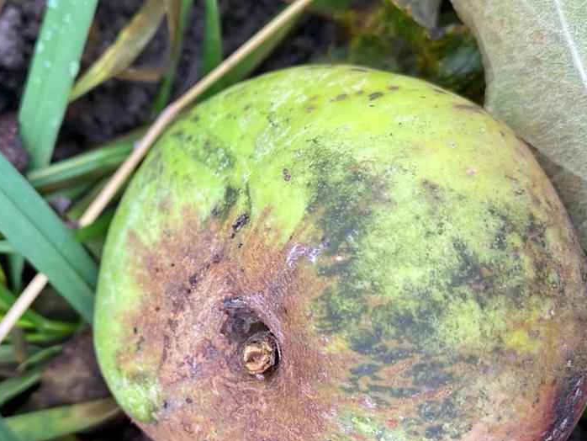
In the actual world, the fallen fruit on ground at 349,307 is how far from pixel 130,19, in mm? Roughly 93 millimeters in a straight line.
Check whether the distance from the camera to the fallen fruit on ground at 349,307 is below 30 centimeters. Yes.
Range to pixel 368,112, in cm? Estimated at 14.2 centimeters.
